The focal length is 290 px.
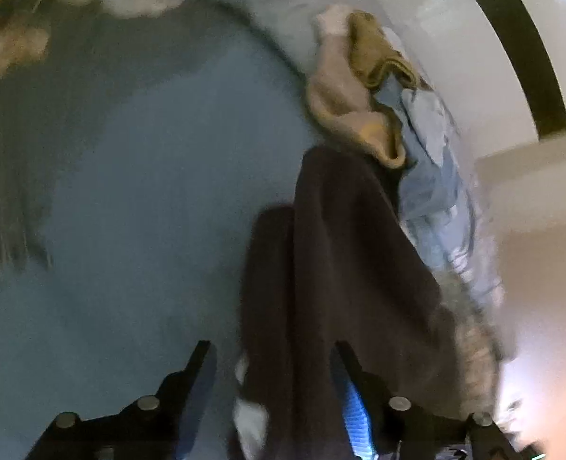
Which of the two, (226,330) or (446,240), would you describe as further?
(446,240)

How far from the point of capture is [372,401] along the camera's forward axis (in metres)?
0.08

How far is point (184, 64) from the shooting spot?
24.7 cm

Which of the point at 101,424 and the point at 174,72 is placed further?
the point at 174,72

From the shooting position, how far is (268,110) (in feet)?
1.00

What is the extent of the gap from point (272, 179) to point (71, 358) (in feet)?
0.75

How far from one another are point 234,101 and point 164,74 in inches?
3.05

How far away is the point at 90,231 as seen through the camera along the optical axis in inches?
6.40

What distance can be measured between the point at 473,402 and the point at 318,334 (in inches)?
28.56

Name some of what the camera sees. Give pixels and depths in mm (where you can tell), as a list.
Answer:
- teal flowered bedspread [123,220]: 177 mm
- dark garment [341,268]
- white wall [479,55]

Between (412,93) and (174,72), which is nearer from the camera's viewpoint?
(174,72)

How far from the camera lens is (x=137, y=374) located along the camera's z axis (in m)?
0.16

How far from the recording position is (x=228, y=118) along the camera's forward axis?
26.2cm

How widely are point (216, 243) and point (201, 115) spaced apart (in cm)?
12.1

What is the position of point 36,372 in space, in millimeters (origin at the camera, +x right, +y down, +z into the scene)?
(-155, 84, 115)

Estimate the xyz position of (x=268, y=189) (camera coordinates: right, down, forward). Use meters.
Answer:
(-0.013, -0.038, 0.269)

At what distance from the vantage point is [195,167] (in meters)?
0.22

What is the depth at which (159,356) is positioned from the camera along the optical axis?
0.17 m
